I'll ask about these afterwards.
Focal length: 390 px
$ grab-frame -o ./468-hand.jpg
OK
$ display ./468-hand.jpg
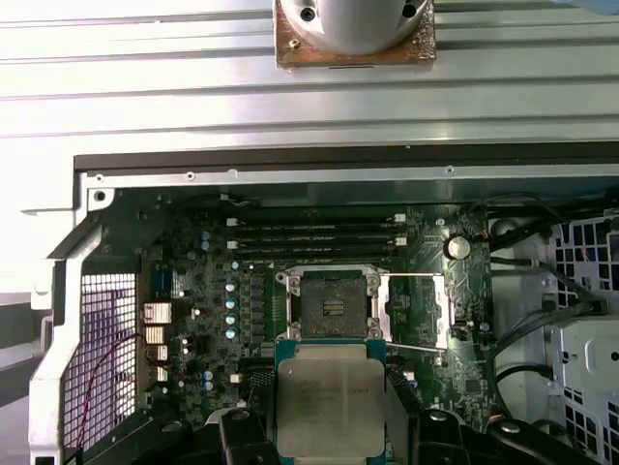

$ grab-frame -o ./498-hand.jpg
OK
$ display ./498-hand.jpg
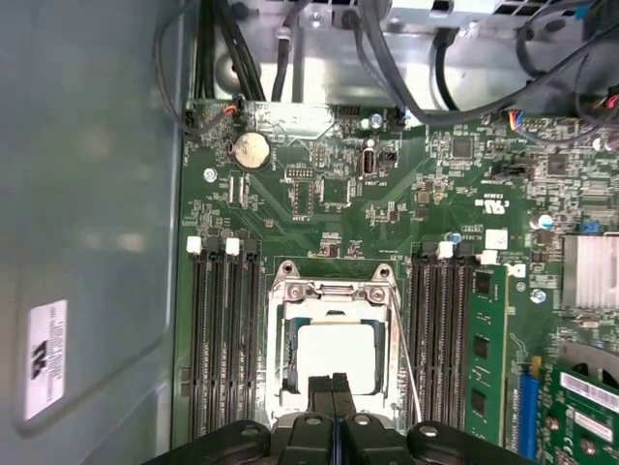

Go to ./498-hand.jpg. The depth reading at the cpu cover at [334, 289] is 216 millimetres.
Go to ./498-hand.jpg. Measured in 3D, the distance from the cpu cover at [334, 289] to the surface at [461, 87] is 149 millimetres.
